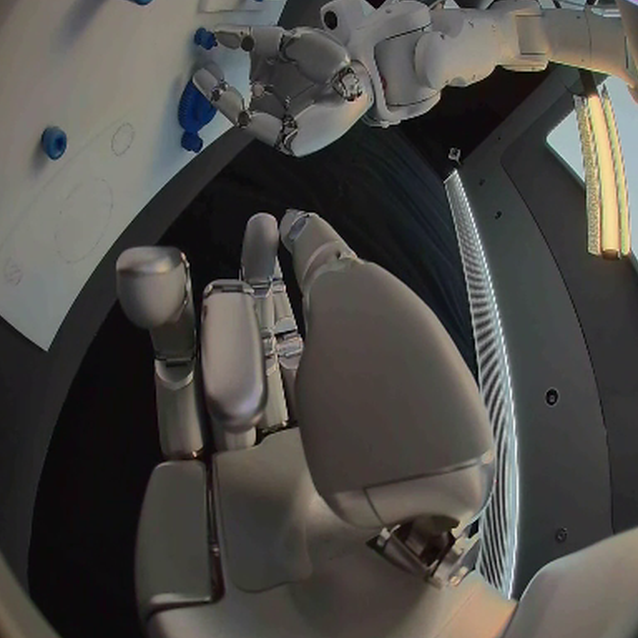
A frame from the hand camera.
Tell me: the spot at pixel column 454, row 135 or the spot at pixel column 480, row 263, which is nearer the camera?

spot at pixel column 480, row 263

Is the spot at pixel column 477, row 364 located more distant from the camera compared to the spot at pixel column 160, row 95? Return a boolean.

true

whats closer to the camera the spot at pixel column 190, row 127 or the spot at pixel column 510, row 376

spot at pixel column 190, row 127

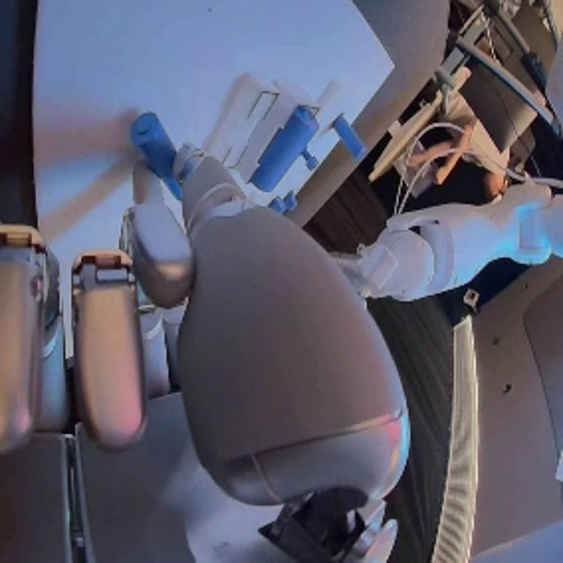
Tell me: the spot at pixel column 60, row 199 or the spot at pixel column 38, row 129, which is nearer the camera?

spot at pixel column 38, row 129

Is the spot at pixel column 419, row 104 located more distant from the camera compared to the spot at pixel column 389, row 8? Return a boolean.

true

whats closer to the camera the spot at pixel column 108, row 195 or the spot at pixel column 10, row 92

spot at pixel column 10, row 92

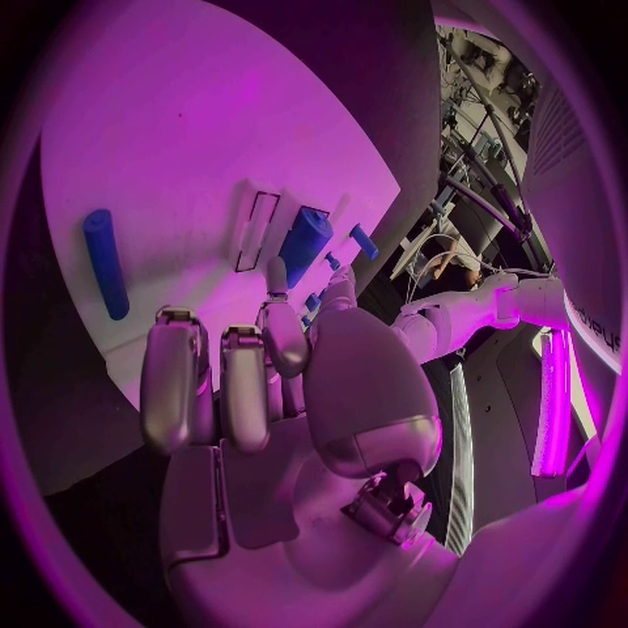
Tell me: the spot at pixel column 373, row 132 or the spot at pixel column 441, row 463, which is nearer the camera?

spot at pixel column 373, row 132

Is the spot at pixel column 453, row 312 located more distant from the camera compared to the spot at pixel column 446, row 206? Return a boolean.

false

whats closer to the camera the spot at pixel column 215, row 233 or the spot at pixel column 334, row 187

spot at pixel column 215, row 233

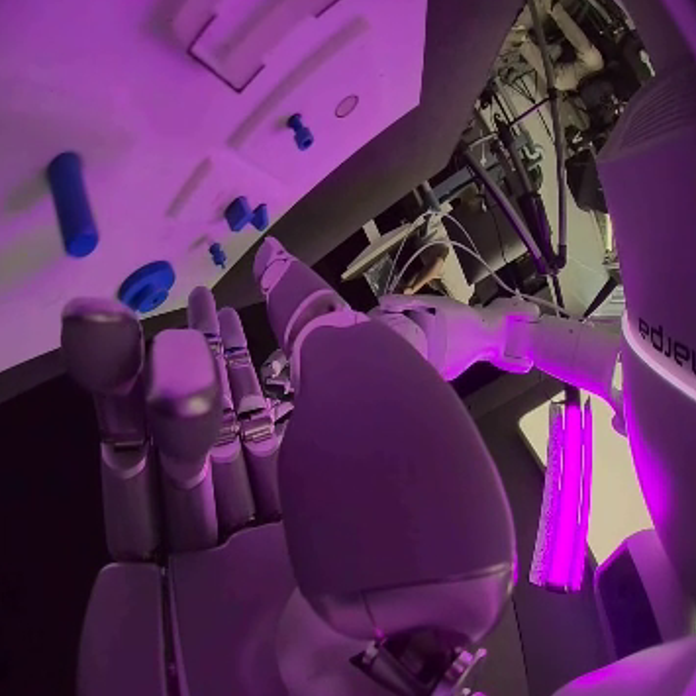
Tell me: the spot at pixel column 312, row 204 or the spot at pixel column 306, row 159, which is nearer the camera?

spot at pixel column 306, row 159

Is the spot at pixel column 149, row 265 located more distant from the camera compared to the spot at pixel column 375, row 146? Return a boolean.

false

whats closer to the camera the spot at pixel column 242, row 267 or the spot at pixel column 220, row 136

spot at pixel column 220, row 136

